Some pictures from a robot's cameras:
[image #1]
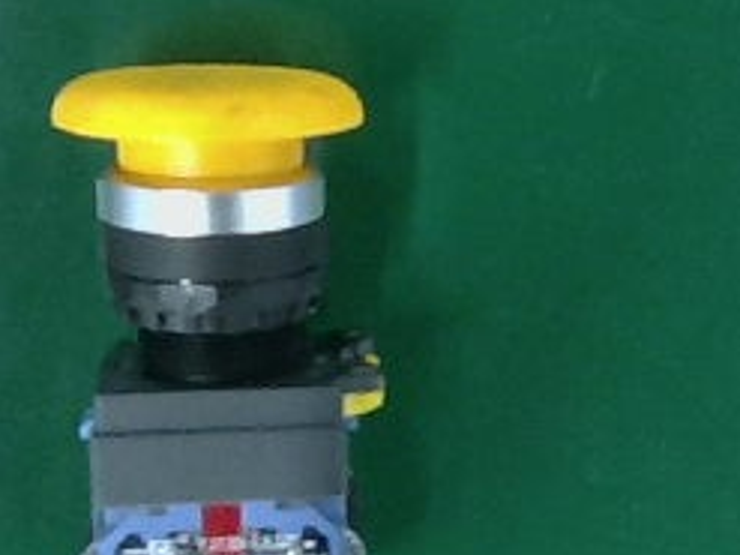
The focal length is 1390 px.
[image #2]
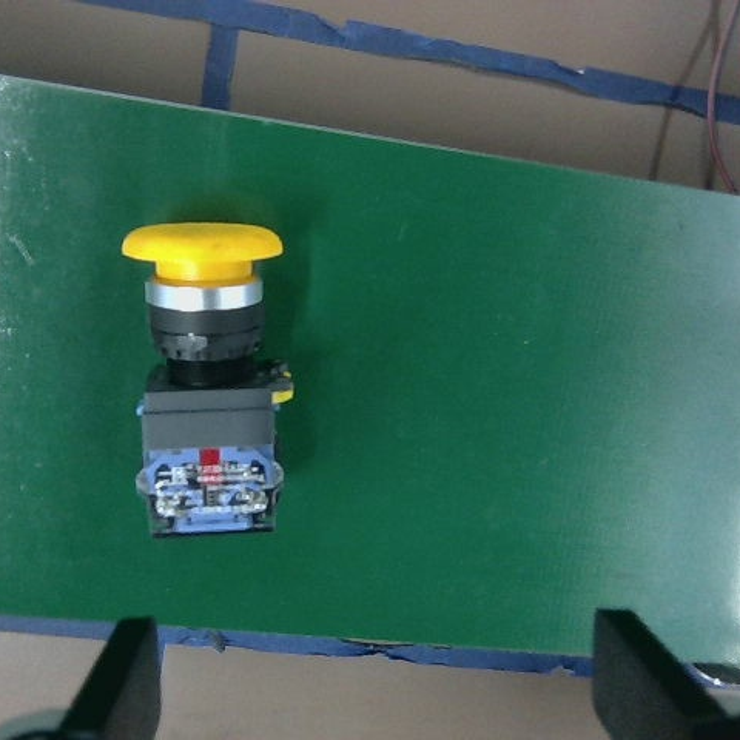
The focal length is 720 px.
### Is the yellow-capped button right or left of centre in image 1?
left

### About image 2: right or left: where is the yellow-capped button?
left

